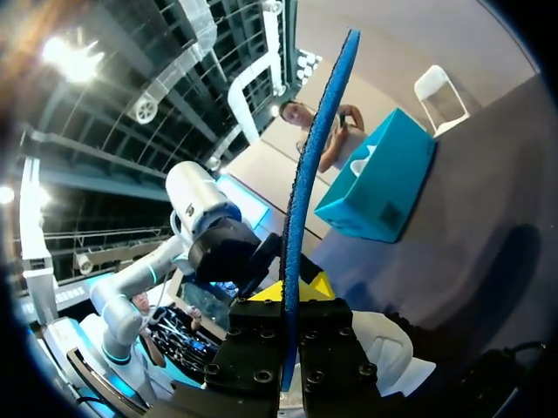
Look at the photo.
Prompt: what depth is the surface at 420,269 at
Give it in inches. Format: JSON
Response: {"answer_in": 8.5}

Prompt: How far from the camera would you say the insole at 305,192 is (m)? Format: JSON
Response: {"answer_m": 0.073}

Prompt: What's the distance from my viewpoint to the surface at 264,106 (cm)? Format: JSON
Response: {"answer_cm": 528.9}

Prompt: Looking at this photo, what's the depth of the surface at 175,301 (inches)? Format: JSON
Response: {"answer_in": 84.8}

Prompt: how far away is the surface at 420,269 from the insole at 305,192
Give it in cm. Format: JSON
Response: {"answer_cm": 25.2}

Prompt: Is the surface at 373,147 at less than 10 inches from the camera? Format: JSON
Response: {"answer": false}

